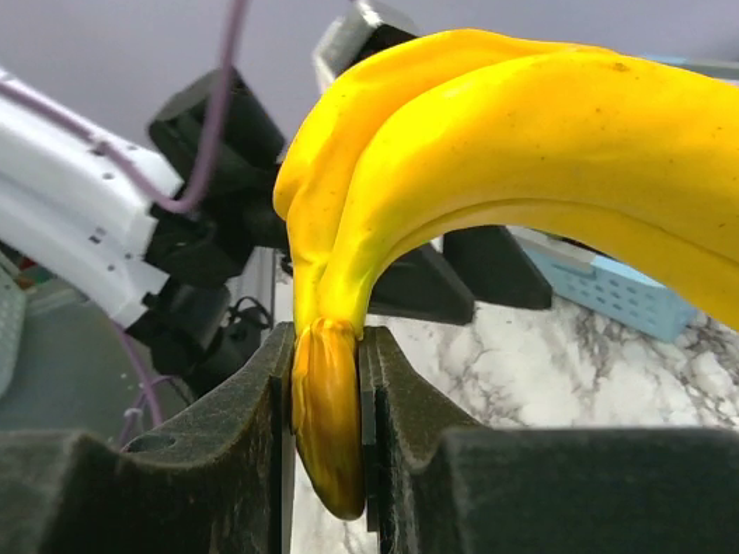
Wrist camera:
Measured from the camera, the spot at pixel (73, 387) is 66.3 cm away.
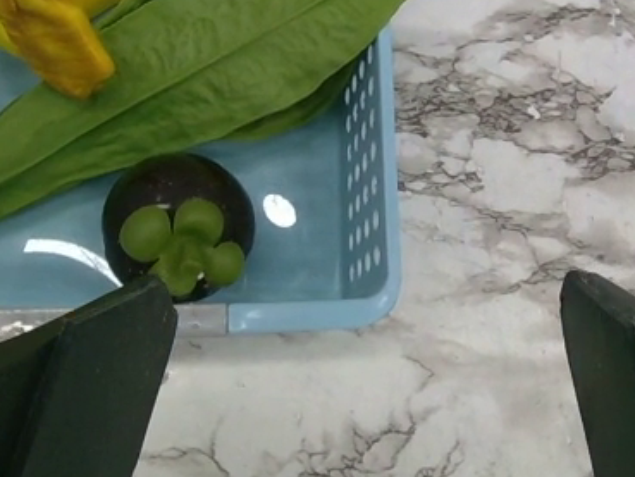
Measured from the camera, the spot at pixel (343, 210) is 34.2 cm away.
